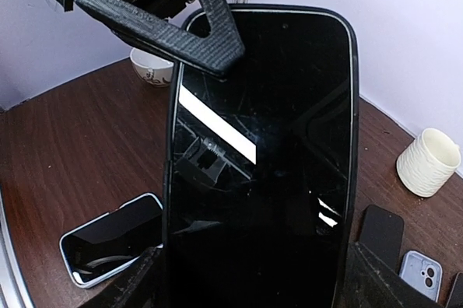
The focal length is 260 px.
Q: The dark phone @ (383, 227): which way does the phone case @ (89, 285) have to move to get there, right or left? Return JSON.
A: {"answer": "right"}
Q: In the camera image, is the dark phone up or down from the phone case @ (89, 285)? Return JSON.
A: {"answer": "up"}
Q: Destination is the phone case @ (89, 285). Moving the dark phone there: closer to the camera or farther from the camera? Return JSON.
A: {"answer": "closer"}
